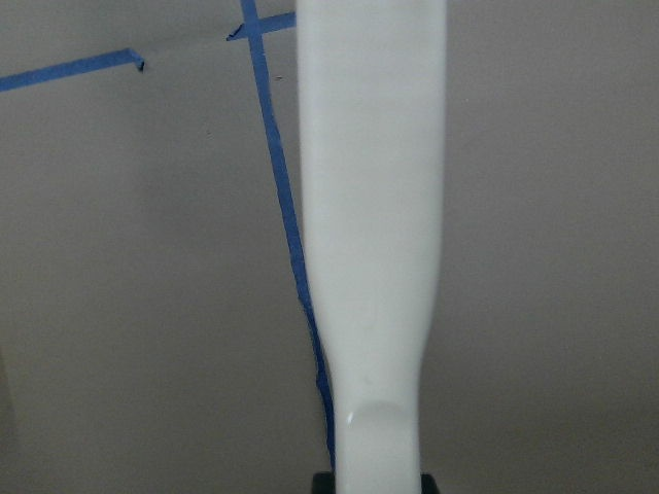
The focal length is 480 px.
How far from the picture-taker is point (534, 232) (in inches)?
13.30

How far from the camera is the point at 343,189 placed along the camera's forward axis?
0.123m

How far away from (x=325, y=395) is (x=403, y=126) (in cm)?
27.1

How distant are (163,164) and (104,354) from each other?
14.9 cm

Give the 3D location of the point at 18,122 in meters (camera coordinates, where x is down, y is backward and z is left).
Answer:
(-0.089, -0.344, 0.227)

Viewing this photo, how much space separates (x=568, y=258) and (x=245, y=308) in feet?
0.770

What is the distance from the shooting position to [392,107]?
0.120 m

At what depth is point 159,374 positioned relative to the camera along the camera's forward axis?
354 millimetres

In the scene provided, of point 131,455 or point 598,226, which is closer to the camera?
point 598,226

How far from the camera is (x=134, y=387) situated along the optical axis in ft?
1.167

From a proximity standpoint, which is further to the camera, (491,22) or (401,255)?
(491,22)

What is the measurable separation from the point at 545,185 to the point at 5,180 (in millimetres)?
389

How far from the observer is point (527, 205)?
0.337 m

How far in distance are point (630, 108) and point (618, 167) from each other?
4.1 cm

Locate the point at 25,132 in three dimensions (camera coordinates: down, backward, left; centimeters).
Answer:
(-8.2, -34.5, 22.2)

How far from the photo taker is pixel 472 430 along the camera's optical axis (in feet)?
1.145

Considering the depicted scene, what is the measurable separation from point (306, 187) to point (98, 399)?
0.314 m

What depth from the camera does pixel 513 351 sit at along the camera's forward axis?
34.4 cm

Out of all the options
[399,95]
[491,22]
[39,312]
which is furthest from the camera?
[39,312]

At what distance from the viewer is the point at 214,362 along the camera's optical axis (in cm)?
35.2

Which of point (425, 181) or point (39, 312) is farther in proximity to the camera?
point (39, 312)

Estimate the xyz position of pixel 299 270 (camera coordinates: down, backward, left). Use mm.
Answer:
(18, -346, 23)

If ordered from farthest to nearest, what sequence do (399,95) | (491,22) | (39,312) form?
(39,312)
(491,22)
(399,95)
